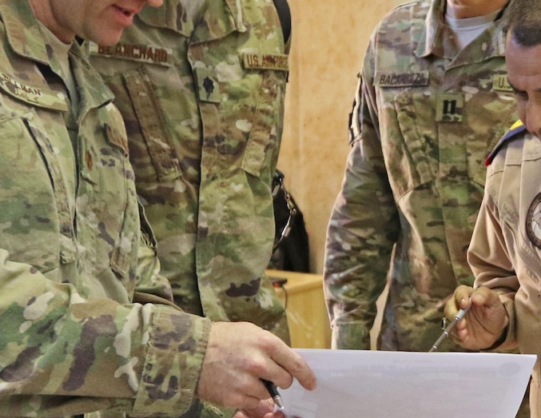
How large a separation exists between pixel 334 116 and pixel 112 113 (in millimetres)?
4651

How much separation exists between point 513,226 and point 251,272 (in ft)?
1.82

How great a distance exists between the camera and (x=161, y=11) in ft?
7.02

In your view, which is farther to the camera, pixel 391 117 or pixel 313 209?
pixel 313 209

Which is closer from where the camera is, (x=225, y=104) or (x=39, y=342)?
(x=39, y=342)

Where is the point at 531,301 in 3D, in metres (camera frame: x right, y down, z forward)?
(0.47, 0.17, 1.93)

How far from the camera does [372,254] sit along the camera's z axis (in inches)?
106

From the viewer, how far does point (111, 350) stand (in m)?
1.32

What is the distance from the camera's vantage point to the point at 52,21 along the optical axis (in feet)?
5.16

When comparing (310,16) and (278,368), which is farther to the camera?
(310,16)

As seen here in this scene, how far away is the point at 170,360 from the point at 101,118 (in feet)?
1.53

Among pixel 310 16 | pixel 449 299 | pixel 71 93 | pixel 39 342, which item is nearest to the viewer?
pixel 39 342

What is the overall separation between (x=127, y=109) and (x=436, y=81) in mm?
788

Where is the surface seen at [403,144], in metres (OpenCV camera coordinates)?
(0.32, -0.15, 2.55)

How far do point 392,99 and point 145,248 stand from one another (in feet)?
3.01

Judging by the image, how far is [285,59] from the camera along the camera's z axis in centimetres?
234

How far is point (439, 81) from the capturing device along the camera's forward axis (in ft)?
8.26

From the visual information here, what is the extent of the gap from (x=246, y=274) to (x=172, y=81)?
1.38ft

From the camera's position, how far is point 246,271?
222cm

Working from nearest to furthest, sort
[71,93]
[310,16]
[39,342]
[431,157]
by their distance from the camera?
[39,342], [71,93], [431,157], [310,16]

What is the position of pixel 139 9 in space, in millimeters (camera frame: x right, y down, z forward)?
(-188, -288, 1564)

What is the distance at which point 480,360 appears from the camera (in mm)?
1396

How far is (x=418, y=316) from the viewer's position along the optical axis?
2556 millimetres
